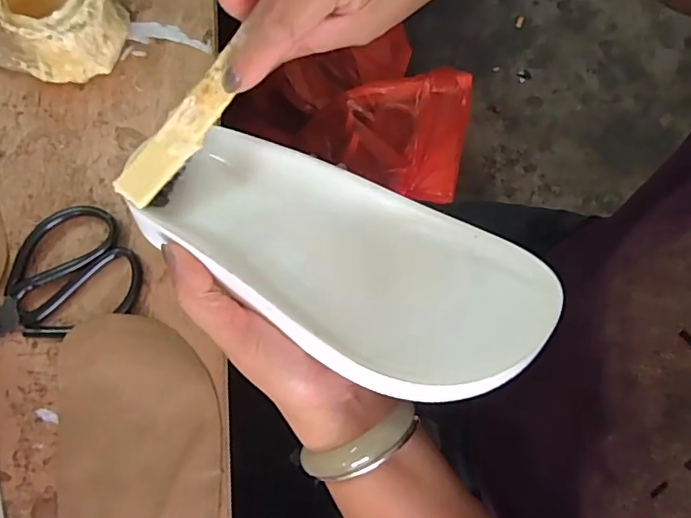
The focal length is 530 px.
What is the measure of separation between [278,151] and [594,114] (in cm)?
107.6

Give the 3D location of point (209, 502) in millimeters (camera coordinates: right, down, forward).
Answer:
(-90, 161, 353)

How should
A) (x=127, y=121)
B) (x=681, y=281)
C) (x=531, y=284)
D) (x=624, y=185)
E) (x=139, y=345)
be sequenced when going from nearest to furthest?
(x=681, y=281) → (x=531, y=284) → (x=139, y=345) → (x=127, y=121) → (x=624, y=185)

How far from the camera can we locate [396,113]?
0.870 metres

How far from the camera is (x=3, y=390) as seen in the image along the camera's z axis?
0.372 meters

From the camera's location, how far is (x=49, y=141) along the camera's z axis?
0.407m

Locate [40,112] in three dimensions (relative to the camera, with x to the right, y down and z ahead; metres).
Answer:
(-0.236, -0.114, 0.411)

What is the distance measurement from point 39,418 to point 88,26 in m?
0.277

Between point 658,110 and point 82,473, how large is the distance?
131.0 cm

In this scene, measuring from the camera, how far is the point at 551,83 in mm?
1173

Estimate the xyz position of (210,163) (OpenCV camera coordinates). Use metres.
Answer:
(-0.077, -0.054, 0.303)

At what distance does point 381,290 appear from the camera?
0.873ft

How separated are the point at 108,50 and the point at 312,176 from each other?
231mm

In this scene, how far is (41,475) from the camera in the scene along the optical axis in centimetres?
35.9

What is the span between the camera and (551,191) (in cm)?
112.5

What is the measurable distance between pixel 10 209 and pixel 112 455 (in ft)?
0.645

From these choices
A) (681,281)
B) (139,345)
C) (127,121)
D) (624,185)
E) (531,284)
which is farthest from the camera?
(624,185)

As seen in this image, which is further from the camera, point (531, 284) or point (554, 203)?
point (554, 203)

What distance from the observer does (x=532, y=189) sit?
1127mm

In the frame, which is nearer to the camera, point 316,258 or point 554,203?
point 316,258

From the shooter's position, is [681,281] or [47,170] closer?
[681,281]

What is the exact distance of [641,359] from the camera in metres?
0.236

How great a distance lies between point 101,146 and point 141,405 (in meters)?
0.197
